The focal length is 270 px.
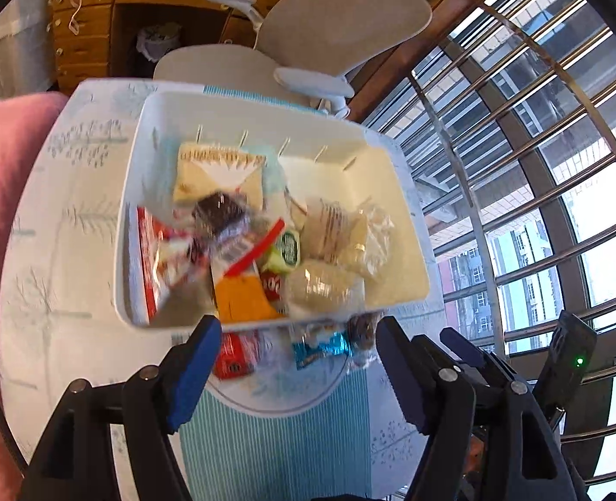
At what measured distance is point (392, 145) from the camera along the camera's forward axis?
0.536m

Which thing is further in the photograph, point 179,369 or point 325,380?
point 325,380

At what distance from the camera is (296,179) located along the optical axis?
0.369 m

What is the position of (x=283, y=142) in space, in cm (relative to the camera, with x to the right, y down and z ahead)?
(-3.2, -14.7, 34.4)

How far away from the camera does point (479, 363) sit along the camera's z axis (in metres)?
0.206

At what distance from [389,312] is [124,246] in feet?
1.099

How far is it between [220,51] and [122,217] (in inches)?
32.44

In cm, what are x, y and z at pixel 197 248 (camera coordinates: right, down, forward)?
(-9.4, -0.2, 21.5)

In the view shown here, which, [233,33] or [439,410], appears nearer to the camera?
[439,410]

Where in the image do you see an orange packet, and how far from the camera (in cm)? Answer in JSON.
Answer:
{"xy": [240, 300], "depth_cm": 20.4}

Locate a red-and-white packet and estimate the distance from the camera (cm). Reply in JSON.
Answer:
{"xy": [154, 256], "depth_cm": 18.3}

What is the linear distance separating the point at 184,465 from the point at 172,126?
37.6 cm

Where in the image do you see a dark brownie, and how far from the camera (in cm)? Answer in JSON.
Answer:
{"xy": [220, 214], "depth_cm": 23.7}

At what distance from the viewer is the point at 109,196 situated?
0.787 feet

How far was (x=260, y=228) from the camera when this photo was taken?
0.268 meters

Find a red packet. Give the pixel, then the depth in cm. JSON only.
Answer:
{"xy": [234, 354], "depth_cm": 22.5}

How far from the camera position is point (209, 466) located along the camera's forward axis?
19.2 cm

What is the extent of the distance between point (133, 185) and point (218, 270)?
0.106 m

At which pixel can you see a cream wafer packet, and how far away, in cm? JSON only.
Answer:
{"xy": [220, 174], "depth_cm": 28.0}

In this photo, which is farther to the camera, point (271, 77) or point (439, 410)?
point (271, 77)

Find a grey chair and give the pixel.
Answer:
(340,22)

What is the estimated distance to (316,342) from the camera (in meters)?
0.276

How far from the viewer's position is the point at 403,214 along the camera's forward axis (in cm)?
32.8
